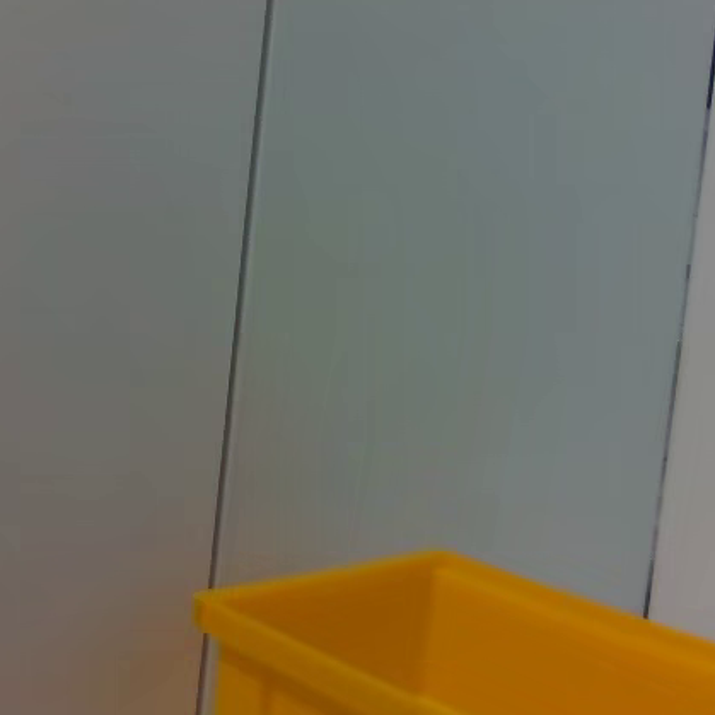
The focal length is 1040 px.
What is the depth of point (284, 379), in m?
0.45
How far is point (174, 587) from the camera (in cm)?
42.4
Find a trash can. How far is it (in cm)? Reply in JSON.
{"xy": [434, 633], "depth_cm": 43.9}
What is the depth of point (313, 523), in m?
0.48
